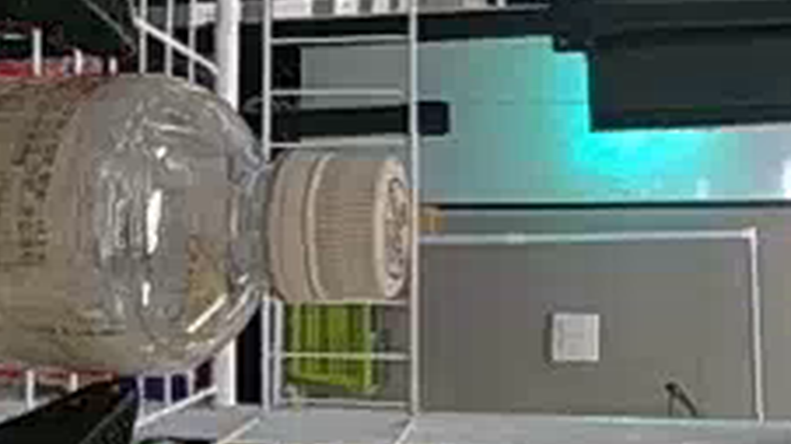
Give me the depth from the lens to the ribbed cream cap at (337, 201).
143 millimetres
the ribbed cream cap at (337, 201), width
29 millimetres
